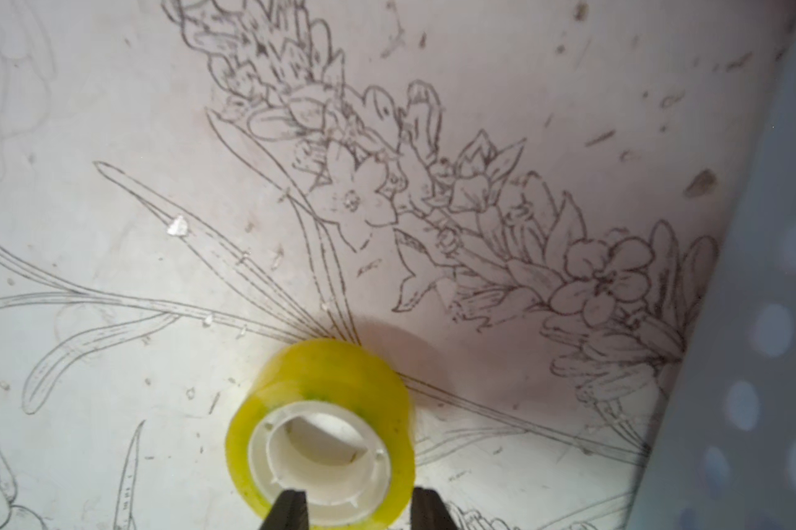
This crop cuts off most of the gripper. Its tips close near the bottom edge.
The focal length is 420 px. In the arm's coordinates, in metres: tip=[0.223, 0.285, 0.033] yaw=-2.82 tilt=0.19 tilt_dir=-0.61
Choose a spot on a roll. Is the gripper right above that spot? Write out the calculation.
Roll: pixel (320, 431)
Going straight down, the gripper lands at: (365, 475)
Gap right in the image ~ -0.015 m
Gap up in the image ~ 0.001 m
Image right, in the arm's axes = (cos(yaw), sin(yaw)) = (cos(-2.82), sin(-2.82)) = (-0.949, -0.316)
Image up, in the arm's axes = (-sin(yaw), cos(yaw)) = (0.316, -0.949)
Move = gap right * image right + gap up * image up = -0.015 * (-0.949, -0.316) + 0.001 * (0.316, -0.949) = (0.015, 0.004) m
Goal = tip + move = (0.223, 0.285) + (0.015, 0.004) = (0.238, 0.289) m
Length of the move = sqrt(0.015**2 + 0.004**2) = 0.016 m
Lined up (within 0.02 m)? 0.016 < 0.02, so yes
